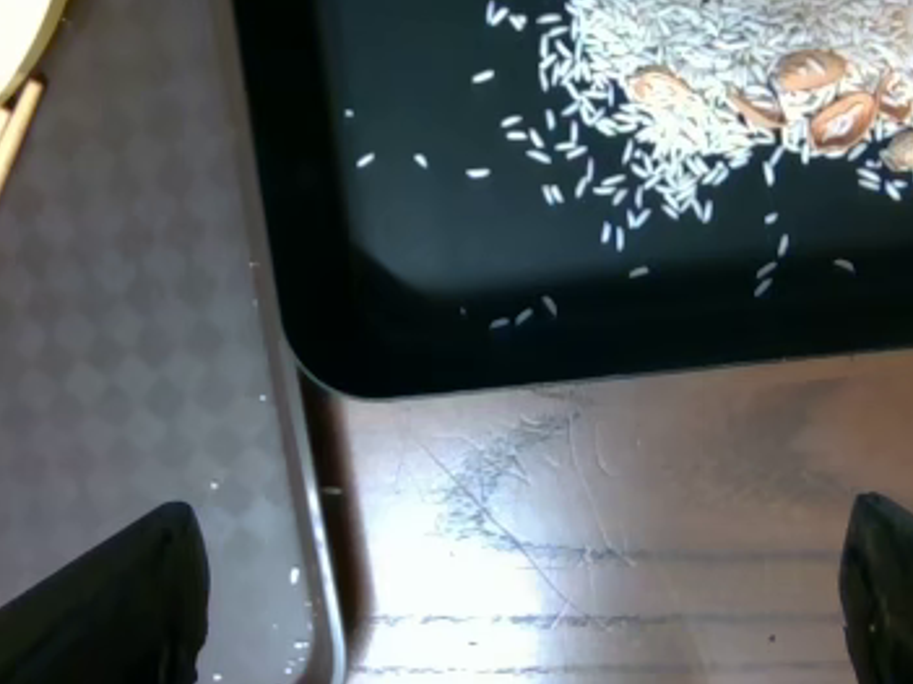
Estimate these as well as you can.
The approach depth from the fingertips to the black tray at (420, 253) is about 16.5 cm.
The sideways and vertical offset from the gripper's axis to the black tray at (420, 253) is 2.8 cm left and 3.4 cm down.
